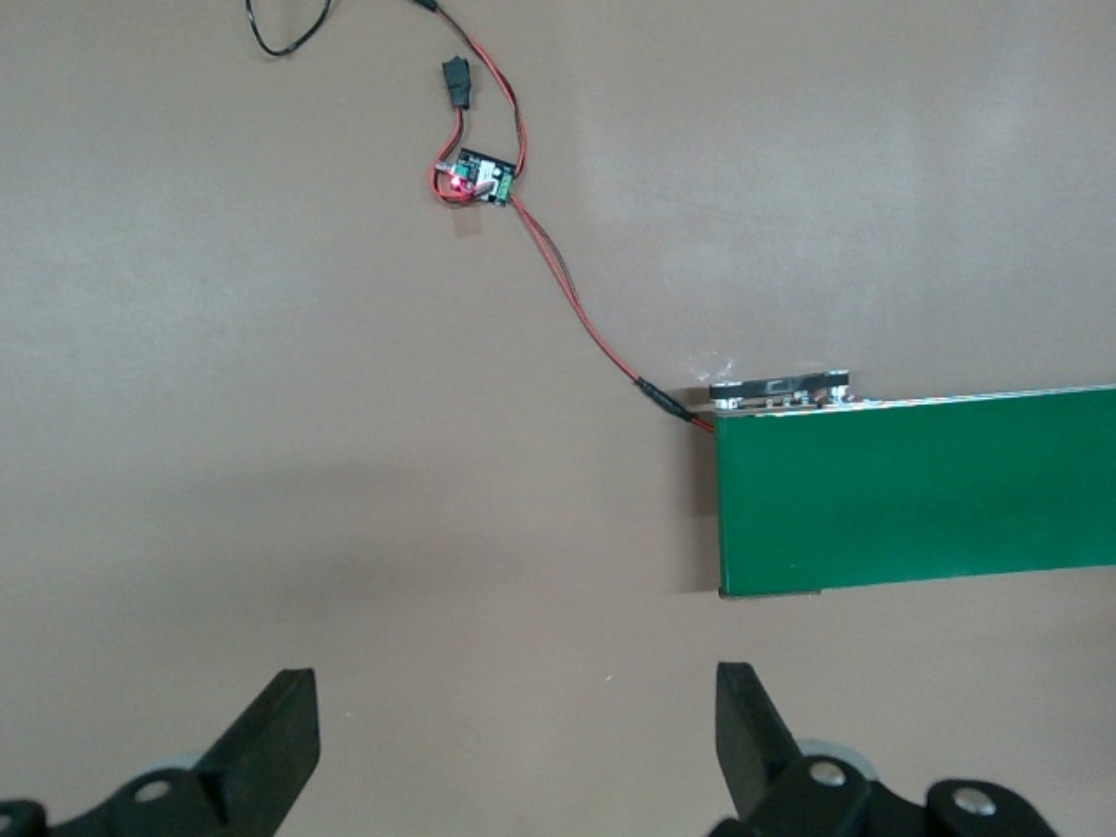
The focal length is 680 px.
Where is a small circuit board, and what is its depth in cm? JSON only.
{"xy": [478, 175], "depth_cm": 56.5}
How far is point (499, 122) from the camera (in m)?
0.57
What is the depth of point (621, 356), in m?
0.60
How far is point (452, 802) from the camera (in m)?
0.66
